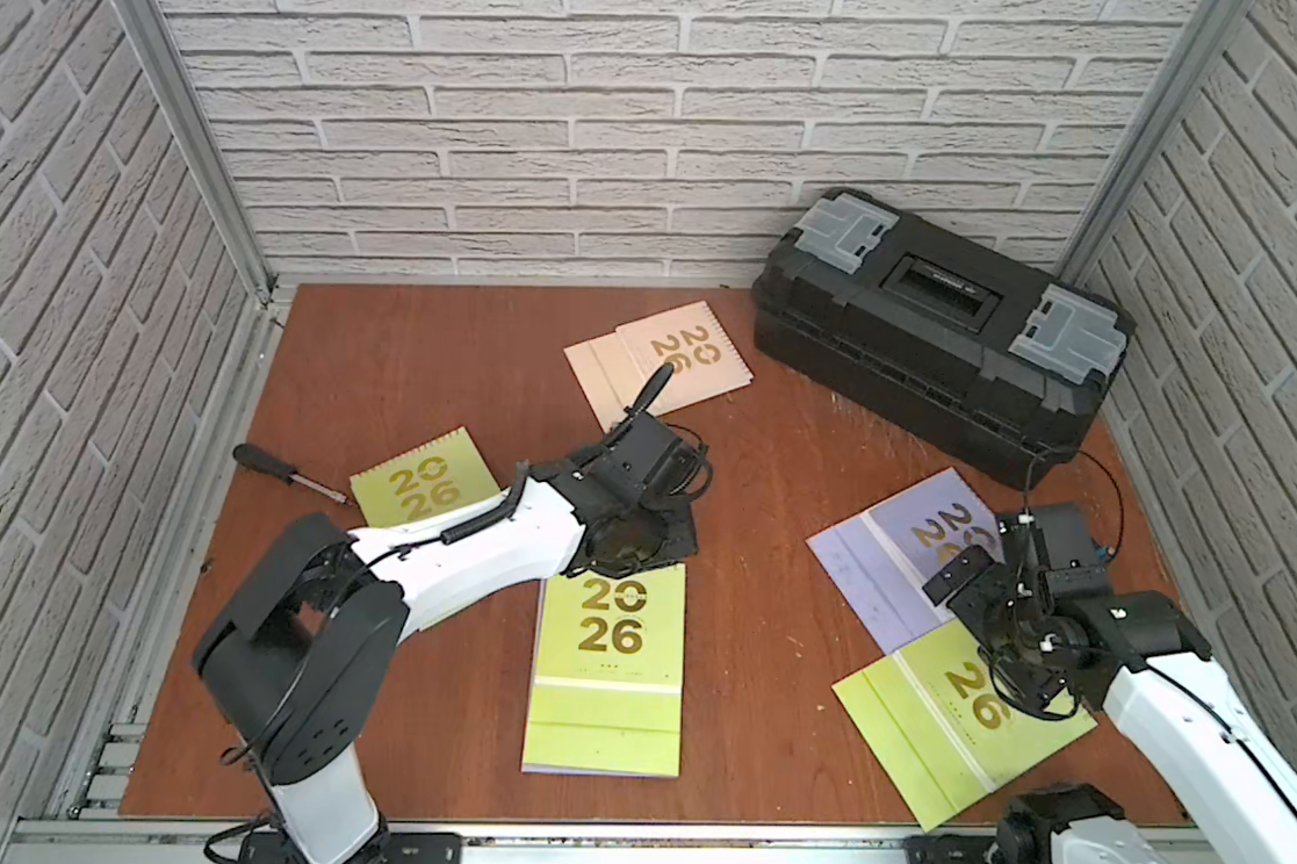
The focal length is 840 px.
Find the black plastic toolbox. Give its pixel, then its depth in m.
(992, 361), 0.928 m
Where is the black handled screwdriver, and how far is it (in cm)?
(254, 455), 102.4 cm
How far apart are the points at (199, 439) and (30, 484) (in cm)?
32.5
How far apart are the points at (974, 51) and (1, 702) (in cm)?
121.8
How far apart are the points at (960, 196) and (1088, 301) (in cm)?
26.4
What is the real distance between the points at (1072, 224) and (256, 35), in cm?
110.4
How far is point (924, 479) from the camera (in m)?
1.018
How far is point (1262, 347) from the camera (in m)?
0.885
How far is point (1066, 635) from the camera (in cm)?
57.8
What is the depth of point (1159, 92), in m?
1.021
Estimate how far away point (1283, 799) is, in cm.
46.9
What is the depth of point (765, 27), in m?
0.980
